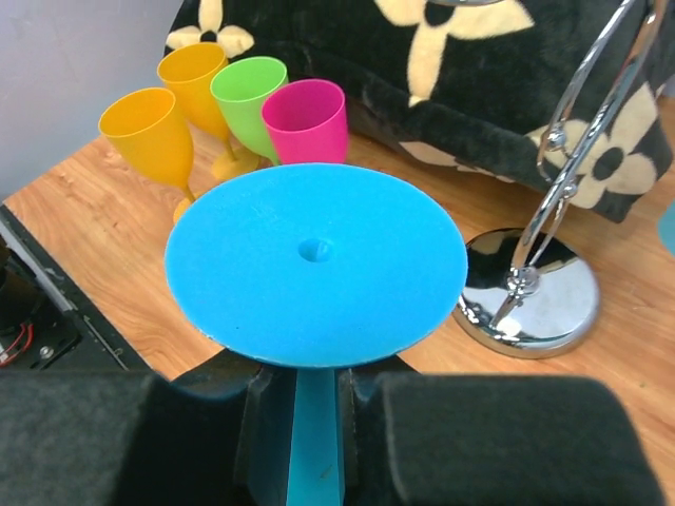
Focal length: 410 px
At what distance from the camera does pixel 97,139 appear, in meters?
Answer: 0.709
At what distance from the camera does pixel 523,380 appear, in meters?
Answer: 0.034
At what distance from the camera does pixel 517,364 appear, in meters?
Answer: 0.388
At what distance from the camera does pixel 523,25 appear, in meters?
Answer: 0.351
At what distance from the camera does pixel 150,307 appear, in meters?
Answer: 0.489
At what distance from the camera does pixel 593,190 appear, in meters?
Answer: 0.379
